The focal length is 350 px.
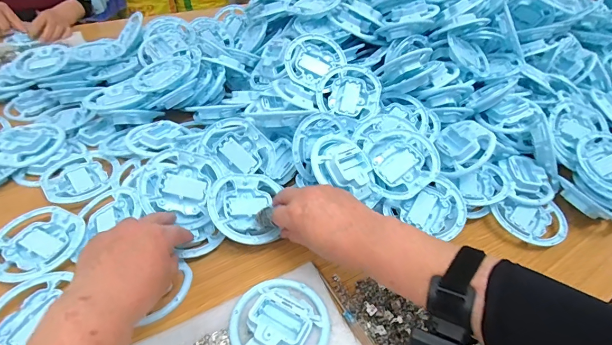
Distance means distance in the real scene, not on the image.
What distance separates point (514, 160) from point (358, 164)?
274 mm

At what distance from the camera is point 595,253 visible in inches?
19.46

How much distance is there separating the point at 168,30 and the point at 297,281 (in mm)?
660

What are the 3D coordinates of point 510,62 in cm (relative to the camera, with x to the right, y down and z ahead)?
(39.0, -21.0, 65.7)

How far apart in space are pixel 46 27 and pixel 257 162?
0.83 meters

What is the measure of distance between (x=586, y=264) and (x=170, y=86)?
719mm

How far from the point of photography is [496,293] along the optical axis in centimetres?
27.3

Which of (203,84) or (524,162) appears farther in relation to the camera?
(203,84)

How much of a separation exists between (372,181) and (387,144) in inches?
2.57

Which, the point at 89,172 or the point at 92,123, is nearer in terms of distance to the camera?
the point at 89,172

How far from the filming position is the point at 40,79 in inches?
27.25

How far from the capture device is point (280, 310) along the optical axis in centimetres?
37.2

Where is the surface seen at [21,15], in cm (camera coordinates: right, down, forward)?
(-87.4, -48.2, 106.2)

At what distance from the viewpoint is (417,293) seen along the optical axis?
30.3cm

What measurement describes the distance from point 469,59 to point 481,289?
0.50m

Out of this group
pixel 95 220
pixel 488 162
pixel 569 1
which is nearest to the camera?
pixel 95 220

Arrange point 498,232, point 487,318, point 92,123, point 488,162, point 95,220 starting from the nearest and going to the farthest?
point 487,318 → point 95,220 → point 498,232 → point 488,162 → point 92,123

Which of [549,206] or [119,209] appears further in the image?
[549,206]

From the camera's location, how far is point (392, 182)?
1.602ft

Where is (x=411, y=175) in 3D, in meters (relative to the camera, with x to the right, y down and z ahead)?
(0.150, 0.004, 0.491)

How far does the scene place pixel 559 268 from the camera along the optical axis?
1.559 feet

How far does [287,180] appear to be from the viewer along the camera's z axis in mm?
522

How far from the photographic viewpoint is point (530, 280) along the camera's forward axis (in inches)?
11.24
